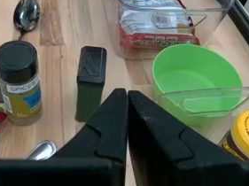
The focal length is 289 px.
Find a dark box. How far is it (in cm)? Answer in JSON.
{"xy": [90, 76], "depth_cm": 31.7}
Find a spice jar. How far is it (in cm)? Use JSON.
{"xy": [17, 83], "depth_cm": 29.9}
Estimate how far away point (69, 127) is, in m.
0.36
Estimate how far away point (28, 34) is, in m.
0.47
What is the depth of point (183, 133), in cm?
7.0
